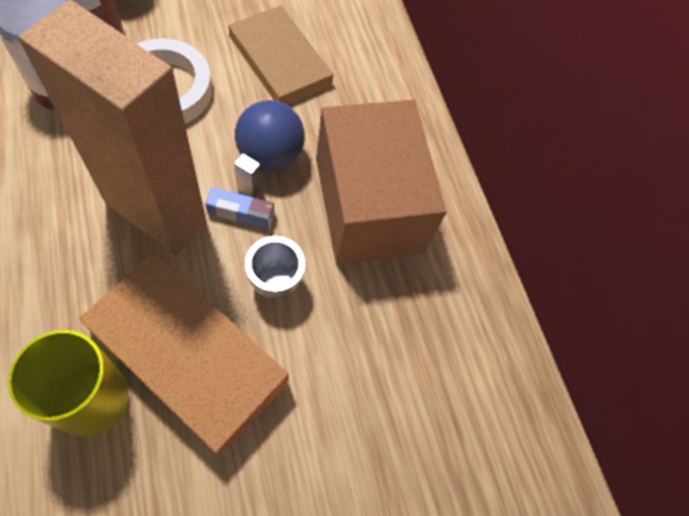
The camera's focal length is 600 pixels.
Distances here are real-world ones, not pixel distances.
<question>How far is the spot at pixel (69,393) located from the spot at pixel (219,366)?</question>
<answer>Around 5.4 inches.</answer>
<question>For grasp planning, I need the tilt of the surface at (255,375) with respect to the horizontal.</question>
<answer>Around 0°.</answer>
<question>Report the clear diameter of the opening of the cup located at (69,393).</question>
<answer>Around 2.4 inches.</answer>
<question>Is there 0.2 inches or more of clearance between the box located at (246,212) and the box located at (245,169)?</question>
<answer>Yes.</answer>
